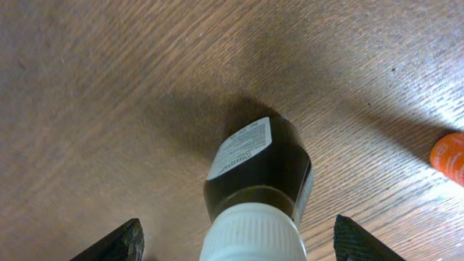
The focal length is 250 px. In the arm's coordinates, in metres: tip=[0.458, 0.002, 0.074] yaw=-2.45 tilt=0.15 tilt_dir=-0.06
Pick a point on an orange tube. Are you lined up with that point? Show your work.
Orange tube: at (455, 152)
Where the gripper would land: (243, 153)
Offset right in the image ≈ 0.119 m
Offset up in the image ≈ 0.012 m
Image right, in the arm's axes = (cos(yaw), sin(yaw)) = (cos(-2.45), sin(-2.45)) = (-0.770, -0.638)
Image up, in the arm's axes = (-sin(yaw), cos(yaw)) = (0.638, -0.770)
Move = offset right × image right + offset up × image up = 0.119 × (-0.770, -0.638) + 0.012 × (0.638, -0.770) = (-0.084, -0.085) m
Target = tip + move = (0.458, 0.002) + (-0.084, -0.085) = (0.374, -0.083) m
Distance to move = √((-0.084)² + (-0.085)²) = 0.120 m
Lined up (within 0.02 m)? 0.120 ≥ 0.02, so no
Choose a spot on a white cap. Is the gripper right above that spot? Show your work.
White cap: at (252, 250)
Where the gripper would land: (243, 153)
Offset right in the image ≈ 0.010 m
Offset up in the image ≈ 0.018 m, ignoring height (the point only appears below the landing spot because of the viewpoint)
Image right, in the arm's axes = (cos(yaw), sin(yaw)) = (cos(-2.45), sin(-2.45)) = (-0.770, -0.638)
Image up, in the arm's axes = (-sin(yaw), cos(yaw)) = (0.638, -0.770)
Move = offset right × image right + offset up × image up = 0.010 × (-0.770, -0.638) + 0.018 × (0.638, -0.770) = (0.004, -0.020) m
Target = tip + move = (0.458, 0.002) + (0.004, -0.020) = (0.462, -0.018) m
Distance to move = √(0.004² + (-0.020)²) = 0.02040 m
Lined up (within 0.02 m)? 0.02040 ≥ 0.02, so no
